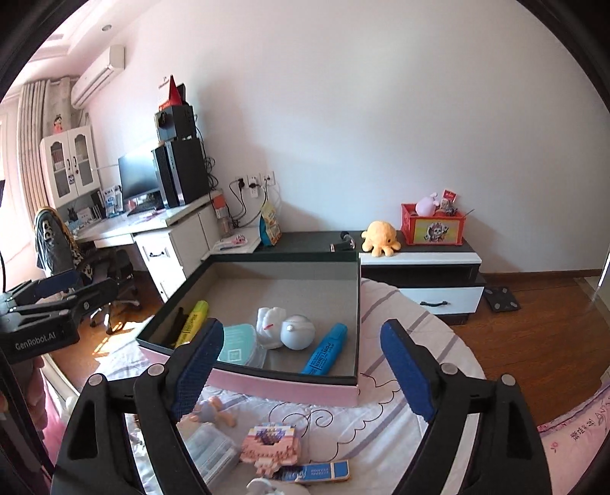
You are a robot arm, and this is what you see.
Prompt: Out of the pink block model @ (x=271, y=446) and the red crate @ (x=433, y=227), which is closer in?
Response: the pink block model

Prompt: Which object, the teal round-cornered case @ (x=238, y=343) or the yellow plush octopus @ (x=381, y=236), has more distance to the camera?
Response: the yellow plush octopus

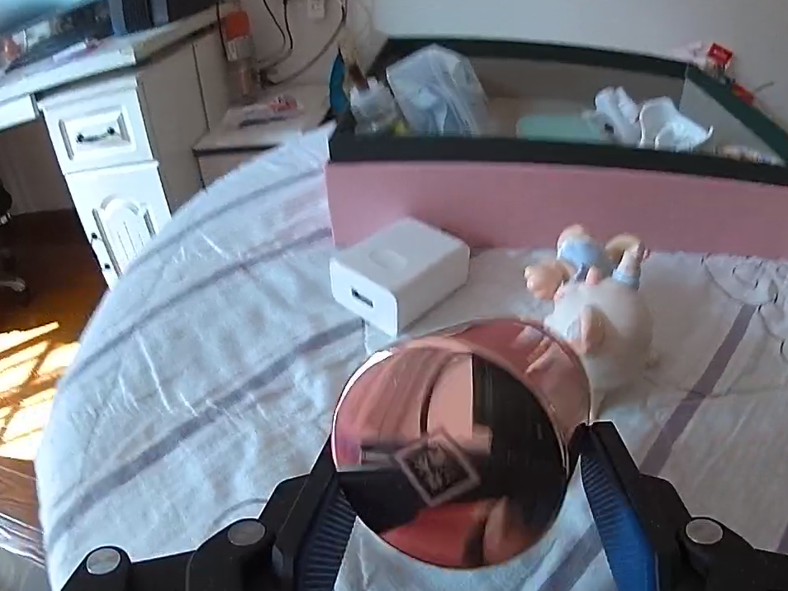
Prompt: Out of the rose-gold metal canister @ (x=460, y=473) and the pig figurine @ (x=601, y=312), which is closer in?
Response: the rose-gold metal canister

